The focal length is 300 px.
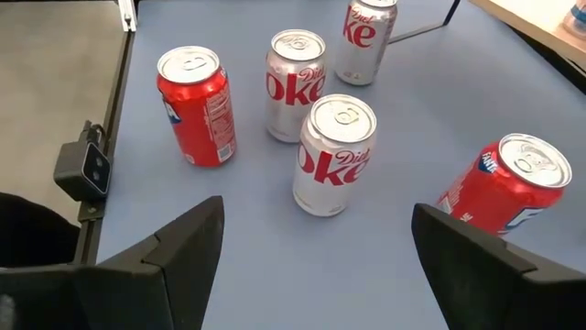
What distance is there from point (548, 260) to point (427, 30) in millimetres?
620

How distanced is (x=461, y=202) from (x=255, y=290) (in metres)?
0.204

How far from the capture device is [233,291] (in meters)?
0.268

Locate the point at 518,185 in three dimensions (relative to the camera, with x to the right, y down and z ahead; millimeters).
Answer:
(167, 14, 221)

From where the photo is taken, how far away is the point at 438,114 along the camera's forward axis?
1.424ft

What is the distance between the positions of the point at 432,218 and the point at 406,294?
0.727 ft

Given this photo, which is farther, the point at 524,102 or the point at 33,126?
the point at 33,126

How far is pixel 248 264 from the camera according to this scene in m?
0.284

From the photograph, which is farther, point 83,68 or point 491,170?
point 83,68

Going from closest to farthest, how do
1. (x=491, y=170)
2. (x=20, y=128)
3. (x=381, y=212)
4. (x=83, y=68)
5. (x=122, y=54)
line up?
(x=491, y=170), (x=381, y=212), (x=122, y=54), (x=20, y=128), (x=83, y=68)

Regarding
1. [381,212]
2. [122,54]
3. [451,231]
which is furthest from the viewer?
[122,54]

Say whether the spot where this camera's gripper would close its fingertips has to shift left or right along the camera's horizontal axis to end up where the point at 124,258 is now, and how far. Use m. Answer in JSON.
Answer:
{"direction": "left", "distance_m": 0.047}

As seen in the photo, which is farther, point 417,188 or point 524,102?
point 524,102

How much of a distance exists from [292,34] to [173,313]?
29.6 cm

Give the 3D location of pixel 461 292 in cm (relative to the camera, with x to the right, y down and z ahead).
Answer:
(4.5, 3.4, 8.0)

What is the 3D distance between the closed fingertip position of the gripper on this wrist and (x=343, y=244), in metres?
0.207

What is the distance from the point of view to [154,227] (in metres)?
0.298

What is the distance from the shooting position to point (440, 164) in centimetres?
37.7

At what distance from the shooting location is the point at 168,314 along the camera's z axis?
64 mm

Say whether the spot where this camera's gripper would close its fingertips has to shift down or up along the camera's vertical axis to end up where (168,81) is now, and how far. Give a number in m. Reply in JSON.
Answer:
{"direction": "up", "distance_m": 0.093}

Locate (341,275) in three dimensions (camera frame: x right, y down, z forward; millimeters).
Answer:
(42, 104, 284)

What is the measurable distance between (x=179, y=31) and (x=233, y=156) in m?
0.292

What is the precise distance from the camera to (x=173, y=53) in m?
0.273

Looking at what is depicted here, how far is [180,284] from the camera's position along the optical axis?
0.068 metres

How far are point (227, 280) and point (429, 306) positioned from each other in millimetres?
189

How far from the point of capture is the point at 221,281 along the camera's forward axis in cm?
27.3

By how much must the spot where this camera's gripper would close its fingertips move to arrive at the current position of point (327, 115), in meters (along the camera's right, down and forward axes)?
(0.014, -0.061, 0.134)
